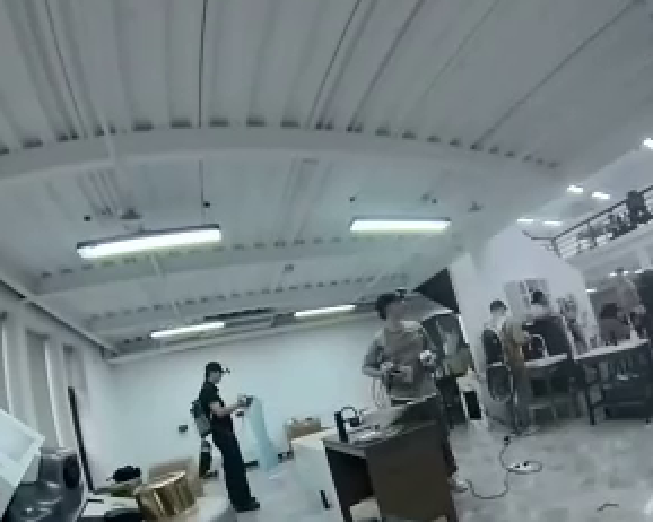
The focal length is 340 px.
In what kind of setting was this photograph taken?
A large indoor workspace

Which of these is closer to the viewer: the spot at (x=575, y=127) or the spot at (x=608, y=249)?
spot at (x=575, y=127)

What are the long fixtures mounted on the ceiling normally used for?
They are normally used to illuminate the room.

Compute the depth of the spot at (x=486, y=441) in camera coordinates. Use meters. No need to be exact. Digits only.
3.1

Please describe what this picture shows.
The picture shows several people standing and working around tables in a large white room with a ribbed ceiling and bright overhead lights.

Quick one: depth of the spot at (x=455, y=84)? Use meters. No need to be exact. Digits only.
2.2

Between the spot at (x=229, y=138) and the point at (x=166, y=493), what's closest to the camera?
point at (x=166, y=493)

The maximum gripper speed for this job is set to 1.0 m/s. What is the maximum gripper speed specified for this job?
The maximum gripper speed is 1.0 m/s.

